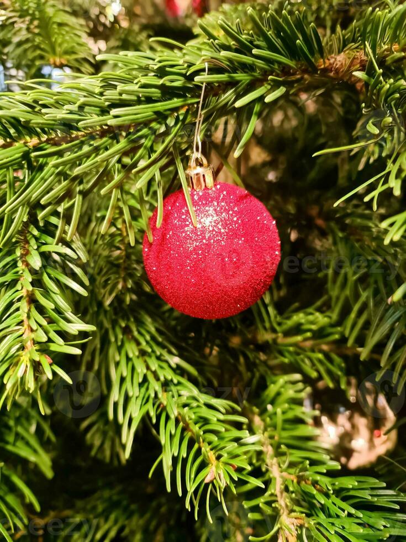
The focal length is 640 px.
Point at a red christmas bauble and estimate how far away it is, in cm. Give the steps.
Pixel: (212, 252)
Edges: (156, 291), (269, 213)
Size in pixels = √((269 − 156)² + (291 − 213)²) = 137 px
True size ≈ 6.0 cm
Depth = focal length × true size / size in pixels = 640 × 6.0 / 137 = 28.0 cm
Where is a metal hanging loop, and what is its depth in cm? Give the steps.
Pixel: (197, 158)
Edges: (199, 189), (206, 62)
Size in pixels = √((206 − 199)² + (189 − 62)²) = 127 px
True size ≈ 5.7 cm
Depth = focal length × true size / size in pixels = 640 × 5.7 / 127 = 28.7 cm
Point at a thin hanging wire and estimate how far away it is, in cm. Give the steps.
Pixel: (199, 121)
Edges: (195, 158), (206, 62)
Size in pixels = √((206 − 195)² + (158 − 62)²) = 97 px
True size ≈ 4.1 cm
Depth = focal length × true size / size in pixels = 640 × 4.1 / 97 = 27.1 cm
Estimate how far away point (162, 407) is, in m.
0.314
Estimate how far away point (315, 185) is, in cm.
39.1
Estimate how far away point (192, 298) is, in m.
0.283
